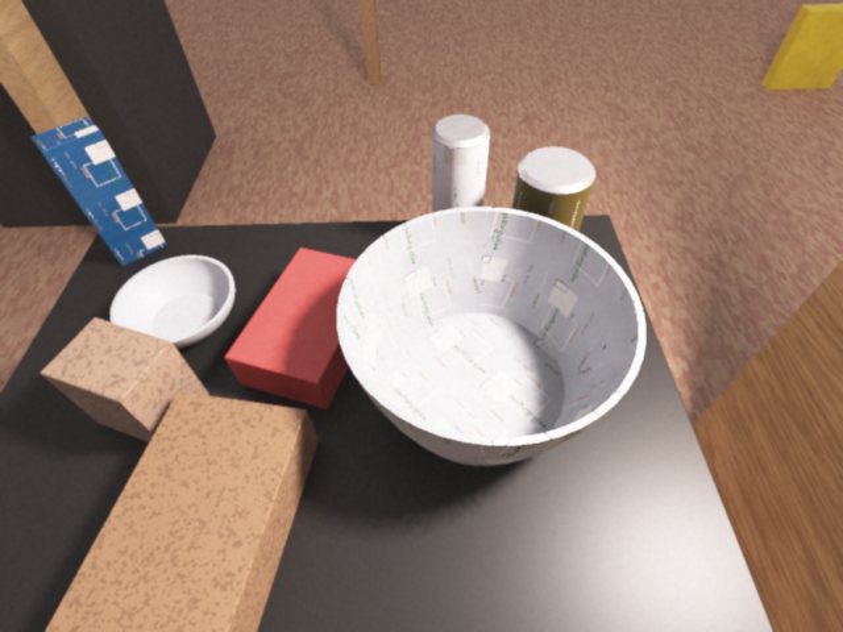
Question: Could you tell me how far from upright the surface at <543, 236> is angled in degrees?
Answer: 10

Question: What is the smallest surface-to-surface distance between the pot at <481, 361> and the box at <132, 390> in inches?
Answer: 5

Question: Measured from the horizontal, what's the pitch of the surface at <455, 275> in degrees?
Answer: 72

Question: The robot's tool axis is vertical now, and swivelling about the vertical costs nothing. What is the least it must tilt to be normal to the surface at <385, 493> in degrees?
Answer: 0

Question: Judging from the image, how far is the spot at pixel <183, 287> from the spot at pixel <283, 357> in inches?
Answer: 7

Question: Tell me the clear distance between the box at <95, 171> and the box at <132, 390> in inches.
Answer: 6

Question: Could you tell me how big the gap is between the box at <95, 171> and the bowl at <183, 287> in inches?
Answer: 3

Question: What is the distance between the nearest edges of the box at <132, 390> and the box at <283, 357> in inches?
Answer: 1

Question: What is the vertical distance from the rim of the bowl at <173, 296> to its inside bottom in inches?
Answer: 1

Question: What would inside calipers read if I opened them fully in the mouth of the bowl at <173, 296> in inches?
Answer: 4

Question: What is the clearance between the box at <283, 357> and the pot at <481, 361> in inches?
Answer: 1

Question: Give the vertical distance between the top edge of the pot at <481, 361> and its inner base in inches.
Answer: 4

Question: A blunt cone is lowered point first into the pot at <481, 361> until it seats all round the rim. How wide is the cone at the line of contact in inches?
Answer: 8

